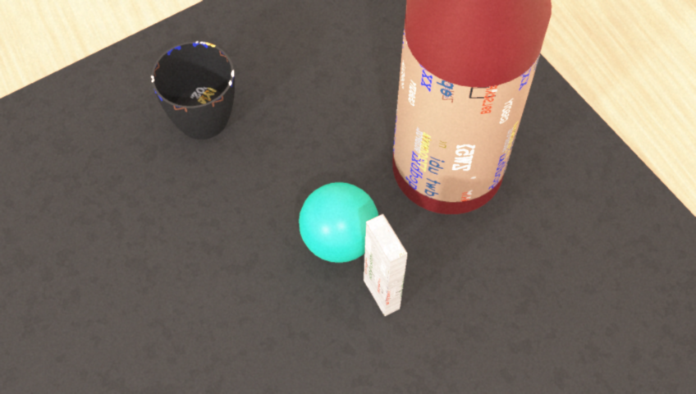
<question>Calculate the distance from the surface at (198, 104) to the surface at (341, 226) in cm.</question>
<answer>13.3 cm</answer>
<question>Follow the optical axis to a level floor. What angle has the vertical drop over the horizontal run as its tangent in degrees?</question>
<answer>61°</answer>
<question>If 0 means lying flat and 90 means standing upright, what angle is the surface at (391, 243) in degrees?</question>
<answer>0°</answer>
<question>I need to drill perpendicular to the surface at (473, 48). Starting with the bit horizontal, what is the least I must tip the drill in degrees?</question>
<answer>25°</answer>
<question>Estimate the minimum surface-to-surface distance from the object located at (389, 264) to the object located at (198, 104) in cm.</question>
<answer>11.9 cm</answer>
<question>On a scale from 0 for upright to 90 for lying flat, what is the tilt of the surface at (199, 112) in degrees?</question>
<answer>3°</answer>
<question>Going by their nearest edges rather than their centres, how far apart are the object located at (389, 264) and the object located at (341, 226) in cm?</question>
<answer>0.7 cm</answer>
